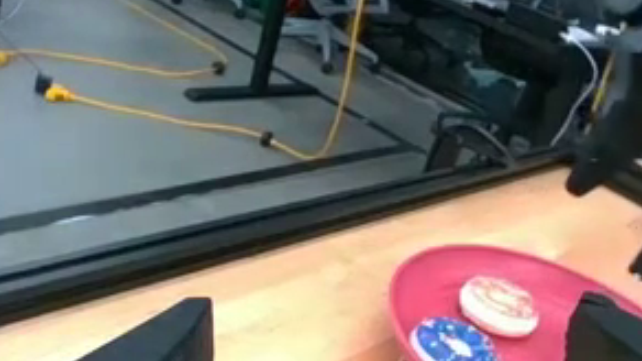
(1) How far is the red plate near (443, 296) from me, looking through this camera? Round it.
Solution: approx. 0.4 m
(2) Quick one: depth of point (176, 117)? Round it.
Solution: approx. 2.9 m
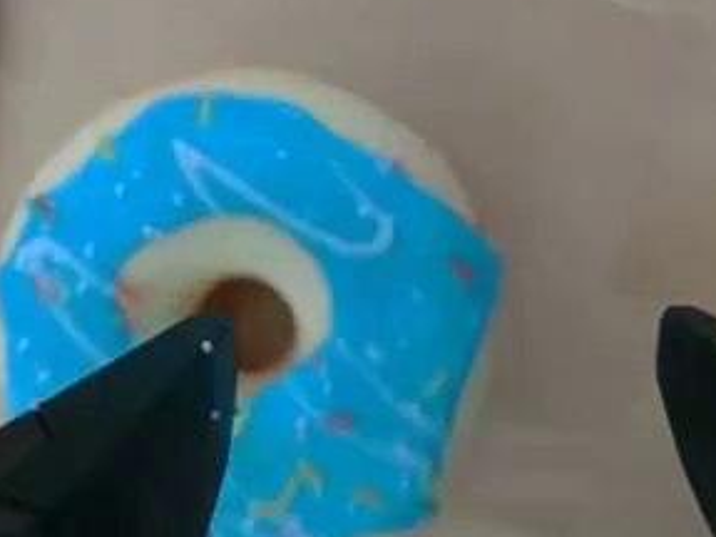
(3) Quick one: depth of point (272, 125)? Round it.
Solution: approx. 0.1 m
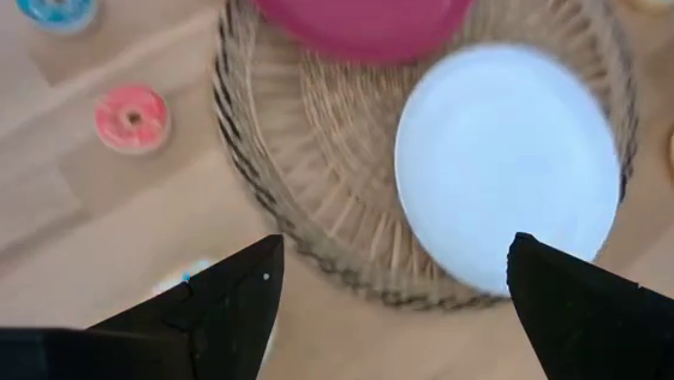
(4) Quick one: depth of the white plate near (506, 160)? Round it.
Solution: approx. 0.3 m
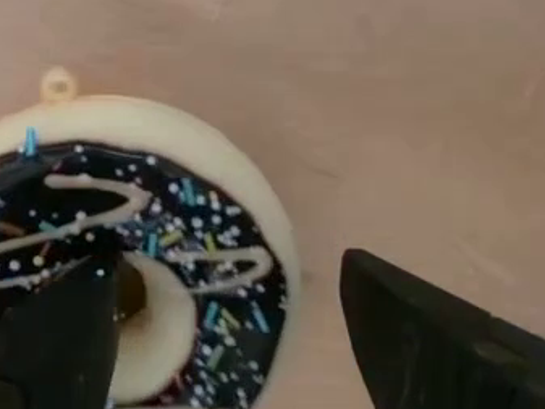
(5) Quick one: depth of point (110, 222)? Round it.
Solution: approx. 0.1 m
